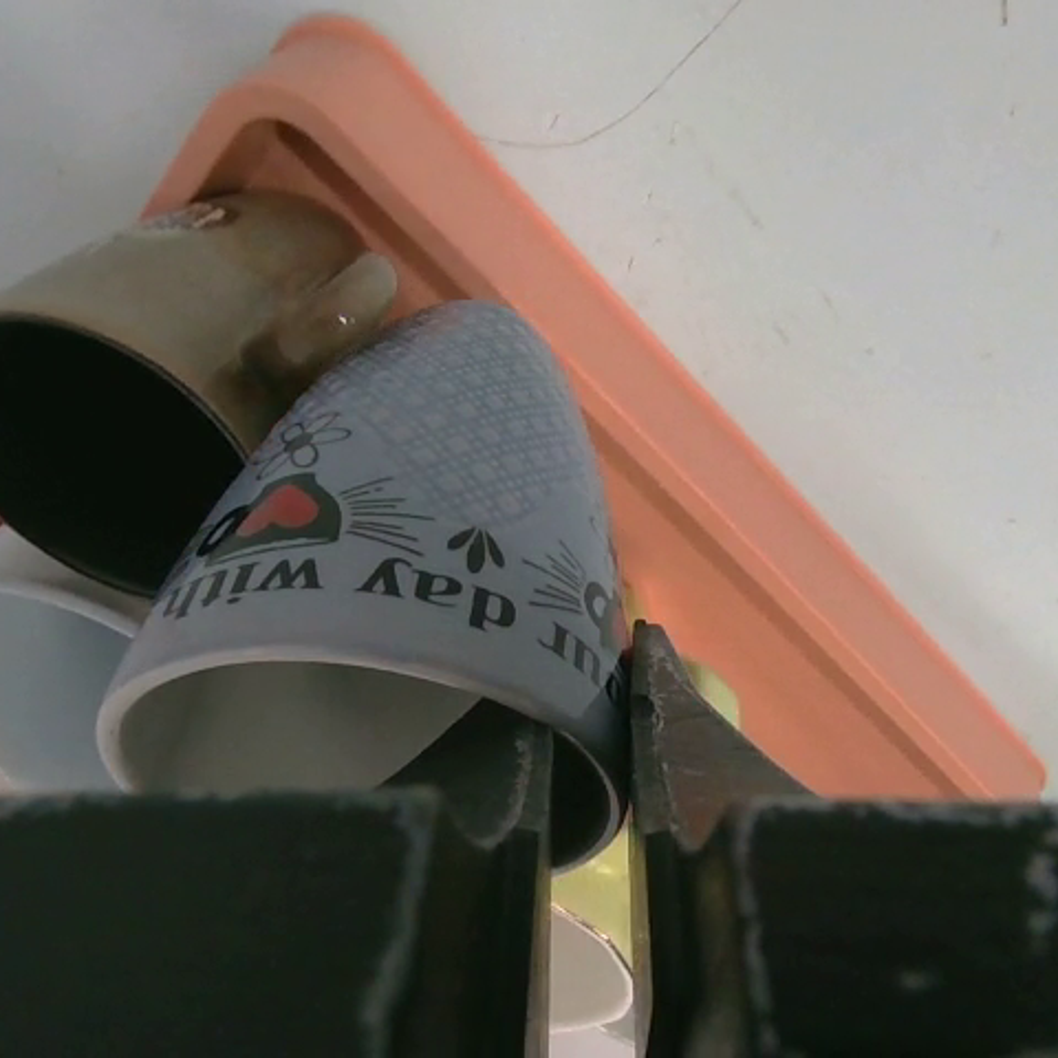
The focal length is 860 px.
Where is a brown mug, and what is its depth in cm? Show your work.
Pixel: (102, 397)
Edges: (0, 518), (273, 191)
Apparent size = √((273 - 0)² + (518 - 191)²) = 426 px
True size ≈ 9.0 cm
Distance = focal length · true size / apparent size = 860 · 9.0 / 426 = 18.2 cm
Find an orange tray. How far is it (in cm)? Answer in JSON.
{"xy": [474, 225], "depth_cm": 19.6}
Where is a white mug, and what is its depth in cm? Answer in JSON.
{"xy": [14, 640], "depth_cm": 21.6}
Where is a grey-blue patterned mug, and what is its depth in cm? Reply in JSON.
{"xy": [406, 563], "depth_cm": 10.5}
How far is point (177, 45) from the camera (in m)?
0.206
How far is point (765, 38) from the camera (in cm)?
18.5
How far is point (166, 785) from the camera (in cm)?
12.8
